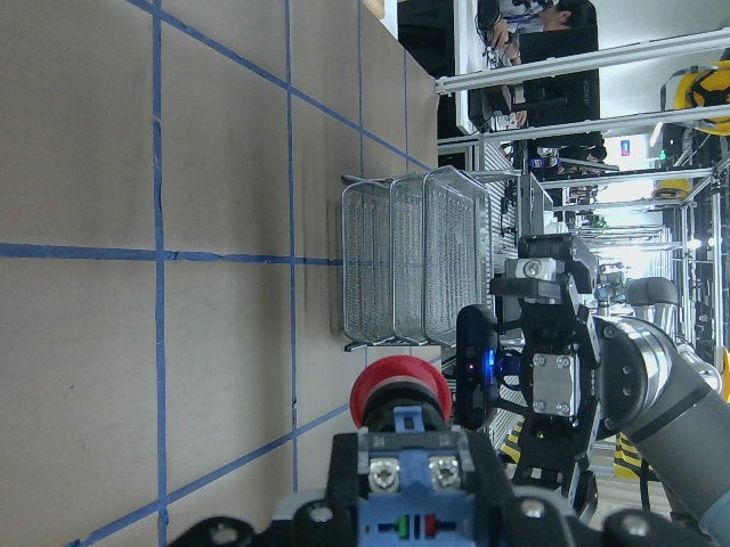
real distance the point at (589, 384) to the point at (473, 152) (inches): 70.3
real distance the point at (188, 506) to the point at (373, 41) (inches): 33.3
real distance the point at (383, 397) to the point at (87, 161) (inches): 15.2
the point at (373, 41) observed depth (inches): 39.5
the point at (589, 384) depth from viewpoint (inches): 10.9
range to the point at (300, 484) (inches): 29.2
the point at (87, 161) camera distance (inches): 17.4
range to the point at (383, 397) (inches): 6.8
